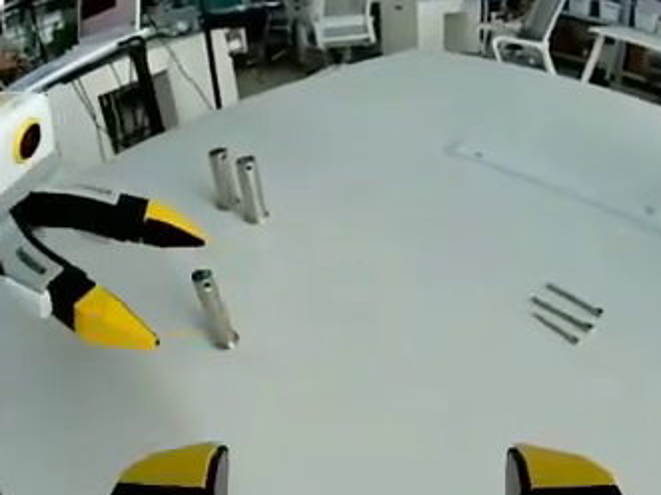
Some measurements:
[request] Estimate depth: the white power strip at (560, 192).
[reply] Measured from the camera, the white power strip at (560, 192) is 42 cm away.
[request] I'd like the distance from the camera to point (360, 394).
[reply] The image puts point (360, 394) at a depth of 25 cm.
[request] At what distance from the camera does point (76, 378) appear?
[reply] The depth of point (76, 378) is 27 cm.
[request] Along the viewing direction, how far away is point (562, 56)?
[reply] Point (562, 56) is at a depth of 413 cm.
